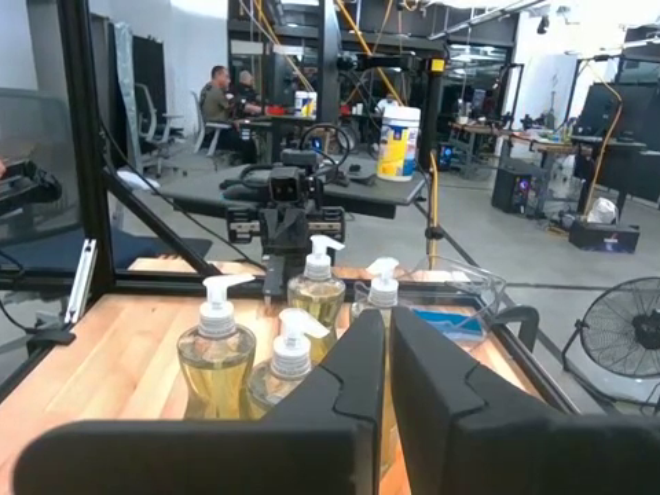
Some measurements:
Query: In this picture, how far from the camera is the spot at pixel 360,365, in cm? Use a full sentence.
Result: Measured from the camera, the spot at pixel 360,365 is 7.3 cm away.
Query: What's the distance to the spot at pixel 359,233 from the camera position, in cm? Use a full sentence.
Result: The camera sees the spot at pixel 359,233 at a depth of 400.4 cm.
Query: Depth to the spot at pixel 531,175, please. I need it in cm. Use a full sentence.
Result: Seen from the camera, the spot at pixel 531,175 lies at a depth of 502.8 cm.
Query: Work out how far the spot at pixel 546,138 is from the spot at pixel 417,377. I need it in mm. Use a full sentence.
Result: The estimated distance from the spot at pixel 417,377 to the spot at pixel 546,138 is 5872 mm.
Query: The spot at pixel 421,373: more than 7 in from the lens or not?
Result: no
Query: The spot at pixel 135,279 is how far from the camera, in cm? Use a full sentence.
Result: The distance between the lens and the spot at pixel 135,279 is 89.0 cm.
